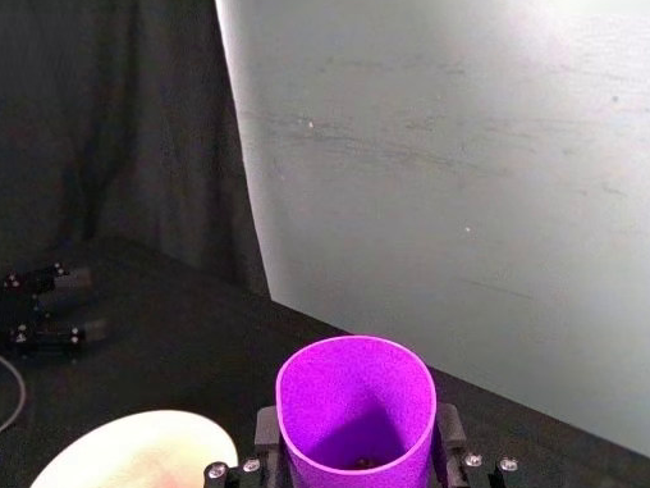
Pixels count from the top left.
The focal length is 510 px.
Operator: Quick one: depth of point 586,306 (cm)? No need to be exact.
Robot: 71
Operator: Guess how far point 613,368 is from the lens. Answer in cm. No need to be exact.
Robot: 71
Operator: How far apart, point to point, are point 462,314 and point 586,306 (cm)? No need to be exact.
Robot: 20
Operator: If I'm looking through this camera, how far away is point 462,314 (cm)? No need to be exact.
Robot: 85
